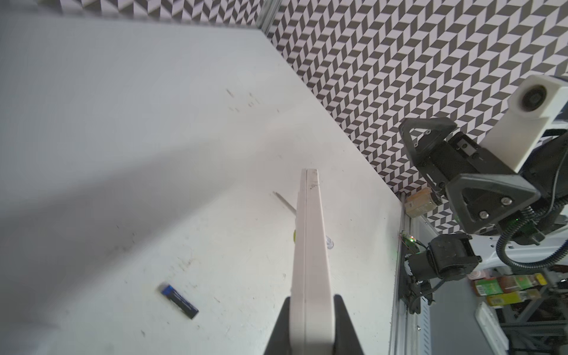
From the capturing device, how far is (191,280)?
0.746 ft

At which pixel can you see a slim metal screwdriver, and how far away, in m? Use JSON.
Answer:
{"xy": [284, 201], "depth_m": 0.368}

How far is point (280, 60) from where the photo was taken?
1.993ft

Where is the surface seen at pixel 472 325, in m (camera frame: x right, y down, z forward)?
(0.510, 0.376, 0.611)

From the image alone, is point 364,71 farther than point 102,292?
Yes

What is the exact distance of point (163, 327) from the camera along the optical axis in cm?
19.6

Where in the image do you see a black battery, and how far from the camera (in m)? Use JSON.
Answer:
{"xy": [179, 301], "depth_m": 0.208}

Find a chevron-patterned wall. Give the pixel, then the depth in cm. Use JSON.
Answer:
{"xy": [400, 61], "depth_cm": 57.0}

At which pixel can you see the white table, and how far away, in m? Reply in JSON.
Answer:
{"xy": [123, 138], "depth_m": 0.249}

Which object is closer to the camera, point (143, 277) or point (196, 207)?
point (143, 277)

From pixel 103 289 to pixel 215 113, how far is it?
28.2cm

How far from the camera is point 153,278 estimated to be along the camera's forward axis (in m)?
0.207

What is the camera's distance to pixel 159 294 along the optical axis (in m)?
0.205

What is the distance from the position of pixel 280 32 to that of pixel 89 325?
0.779m

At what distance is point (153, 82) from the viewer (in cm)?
31.0

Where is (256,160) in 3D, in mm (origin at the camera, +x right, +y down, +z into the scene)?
(-92, -59, 372)

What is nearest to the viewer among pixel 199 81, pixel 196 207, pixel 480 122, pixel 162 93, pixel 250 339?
pixel 250 339

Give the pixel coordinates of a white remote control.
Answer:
(309, 240)

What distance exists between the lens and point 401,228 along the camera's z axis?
0.617 meters

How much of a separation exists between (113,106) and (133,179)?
10.2 cm

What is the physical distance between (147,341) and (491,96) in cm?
82.3

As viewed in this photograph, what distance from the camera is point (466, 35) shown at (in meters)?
0.497
